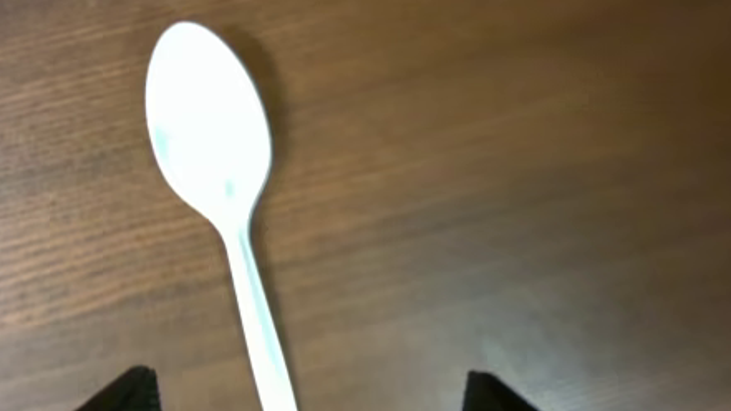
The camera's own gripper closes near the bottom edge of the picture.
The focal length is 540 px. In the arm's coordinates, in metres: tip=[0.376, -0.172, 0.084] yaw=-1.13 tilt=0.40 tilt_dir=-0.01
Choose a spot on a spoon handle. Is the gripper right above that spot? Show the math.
Spoon handle: pixel (257, 323)
Where the gripper would land: (262, 277)
Offset right in the image ≈ -0.002 m
Offset up in the image ≈ -0.017 m
Image right, in the arm's axes = (cos(yaw), sin(yaw)) = (cos(-1.13), sin(-1.13)) = (0.427, -0.904)
Image up, in the arm's axes = (-sin(yaw), cos(yaw)) = (0.904, 0.427)
Move = offset right × image right + offset up × image up = -0.002 × (0.427, -0.904) + (-0.017) × (0.904, 0.427) = (-0.016, -0.005) m
Target = tip + move = (0.376, -0.172) + (-0.016, -0.005) = (0.360, -0.177) m
Distance to move = √((-0.016)² + (-0.005)²) = 0.017 m
Lined up (within 0.02 m)? 0.017 < 0.02, so yes
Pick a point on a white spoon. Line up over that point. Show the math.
White spoon: pixel (209, 135)
Where the gripper would land: (262, 277)
Offset right in the image ≈ -0.018 m
Offset up in the image ≈ 0.048 m
Image right, in the arm's axes = (cos(yaw), sin(yaw)) = (cos(-1.13), sin(-1.13)) = (0.427, -0.904)
Image up, in the arm's axes = (-sin(yaw), cos(yaw)) = (0.904, 0.427)
Move = offset right × image right + offset up × image up = -0.018 × (0.427, -0.904) + 0.048 × (0.904, 0.427) = (0.036, 0.037) m
Target = tip + move = (0.376, -0.172) + (0.036, 0.037) = (0.412, -0.135) m
Distance to move = √(0.036² + 0.037²) = 0.052 m
Already lined up (within 0.02 m)? 0.052 ≥ 0.02, so no
